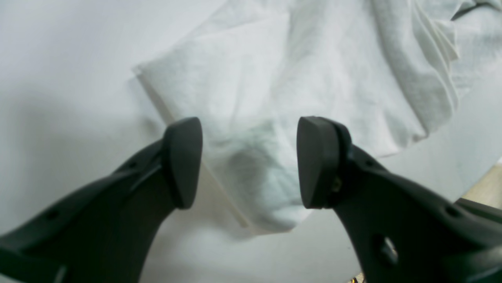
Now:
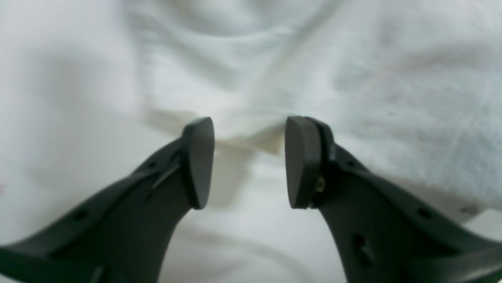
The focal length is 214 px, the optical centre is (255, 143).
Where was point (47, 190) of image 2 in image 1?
out of view
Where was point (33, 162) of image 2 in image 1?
out of view
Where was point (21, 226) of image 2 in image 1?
out of view
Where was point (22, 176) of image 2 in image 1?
out of view
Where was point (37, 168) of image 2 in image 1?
out of view
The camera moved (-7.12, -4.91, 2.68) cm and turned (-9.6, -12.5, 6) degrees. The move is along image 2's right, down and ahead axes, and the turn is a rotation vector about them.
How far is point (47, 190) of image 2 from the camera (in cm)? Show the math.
Same point in image 1: out of view, so can't triangulate
Estimated depth ≈ 20.9 cm
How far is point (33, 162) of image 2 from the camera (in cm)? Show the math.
Same point in image 1: out of view, so can't triangulate
Estimated depth ≈ 20.1 cm
